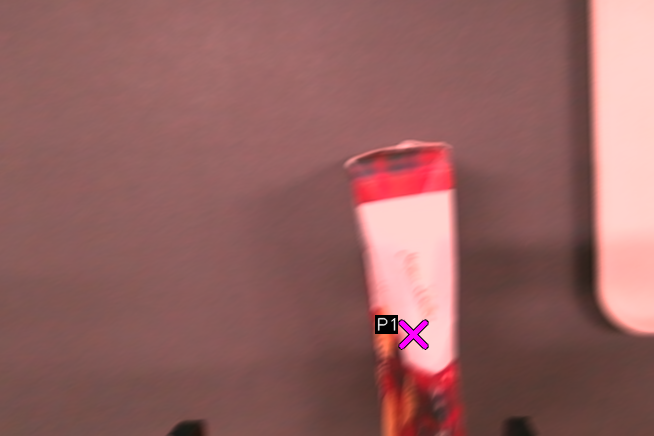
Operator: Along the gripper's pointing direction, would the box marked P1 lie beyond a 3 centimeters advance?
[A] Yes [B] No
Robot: [A]
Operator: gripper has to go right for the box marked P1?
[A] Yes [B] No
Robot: [A]
